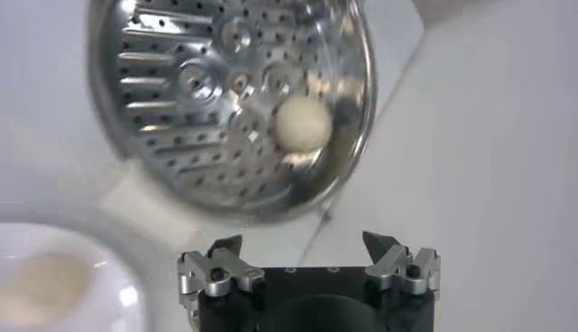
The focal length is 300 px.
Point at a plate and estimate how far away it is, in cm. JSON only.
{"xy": [53, 281], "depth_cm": 36.7}
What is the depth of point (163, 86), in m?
0.30
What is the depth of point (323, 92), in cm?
39.1
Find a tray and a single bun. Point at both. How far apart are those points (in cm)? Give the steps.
Tray: at (226, 91), depth: about 33.5 cm
Single bun: at (302, 124), depth: about 35.0 cm
Gap across the image: about 9.4 cm
Depth gap = 35.0 - 33.5 = 1.5 cm
Straight-line distance = sqrt(gap across the image^2 + depth gap^2) = sqrt(9.4^2 + 1.5^2) = 9.5 cm
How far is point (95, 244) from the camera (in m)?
0.38
